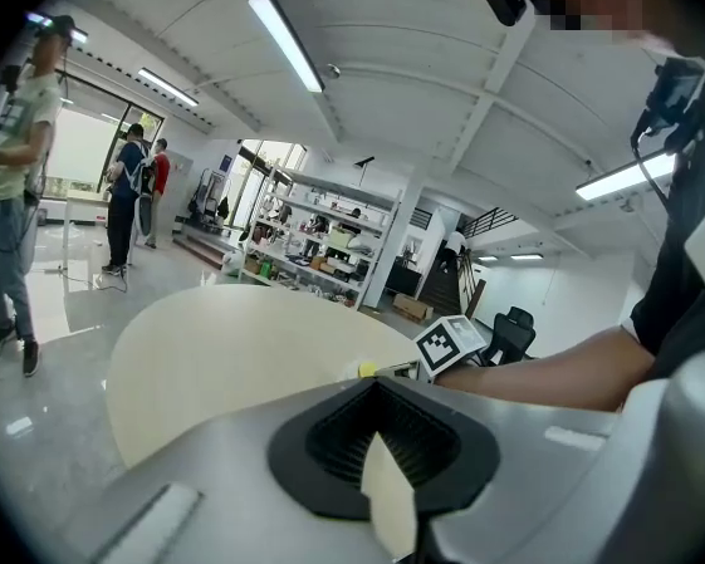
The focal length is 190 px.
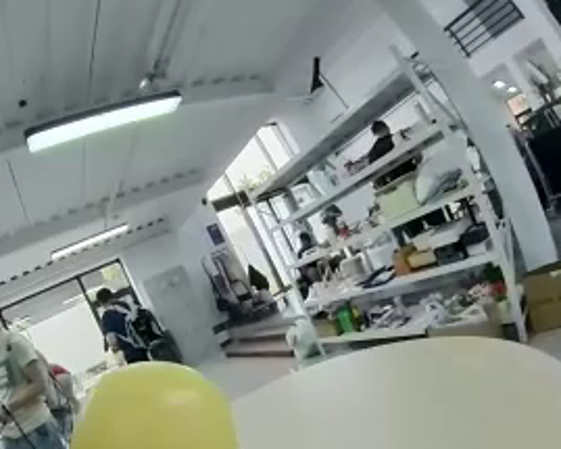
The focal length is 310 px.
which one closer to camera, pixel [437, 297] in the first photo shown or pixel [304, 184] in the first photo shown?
Pixel [304, 184] in the first photo shown

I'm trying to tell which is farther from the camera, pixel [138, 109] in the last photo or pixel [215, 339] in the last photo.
Pixel [215, 339] in the last photo

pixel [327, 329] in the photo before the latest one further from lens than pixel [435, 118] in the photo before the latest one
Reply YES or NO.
NO

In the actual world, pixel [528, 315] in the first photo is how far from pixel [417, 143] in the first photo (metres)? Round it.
Approximately 2.8 m

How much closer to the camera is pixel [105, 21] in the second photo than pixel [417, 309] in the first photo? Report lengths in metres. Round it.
1.3 m

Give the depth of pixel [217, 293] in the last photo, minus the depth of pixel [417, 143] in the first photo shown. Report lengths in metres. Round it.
3.2 m

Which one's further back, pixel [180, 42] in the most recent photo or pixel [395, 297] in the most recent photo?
Pixel [395, 297] in the most recent photo

